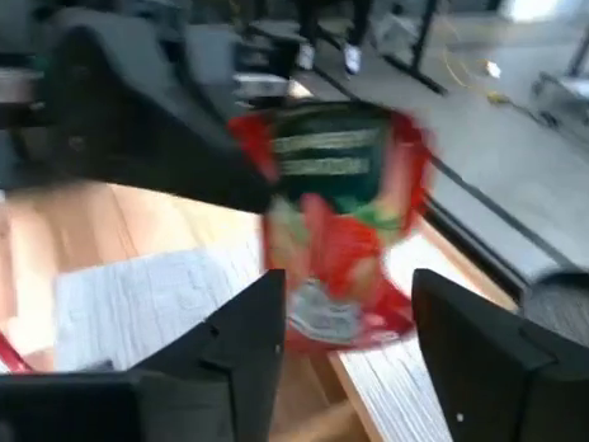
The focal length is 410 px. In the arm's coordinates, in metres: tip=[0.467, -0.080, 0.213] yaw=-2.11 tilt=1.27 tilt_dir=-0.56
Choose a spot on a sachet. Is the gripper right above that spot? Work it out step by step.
Sachet: at (340, 226)
Going straight down, the gripper lands at: (357, 286)
Offset right in the image ≈ -0.005 m
Offset up in the image ≈ 0.010 m
Image right, in the arm's axes = (cos(yaw), sin(yaw)) = (cos(-2.11), sin(-2.11)) = (-0.513, -0.858)
Image up, in the arm's axes = (-sin(yaw), cos(yaw)) = (0.858, -0.513)
Move = offset right · image right + offset up · image up = -0.005 · (-0.513, -0.858) + 0.010 · (0.858, -0.513) = (0.011, -0.001) m
Goal = tip + move = (0.467, -0.080) + (0.011, -0.001) = (0.478, -0.081) m
Distance to move = √(0.011² + (-0.001)²) = 0.011 m
Lined up (within 0.02 m)? 0.011 < 0.02, so yes
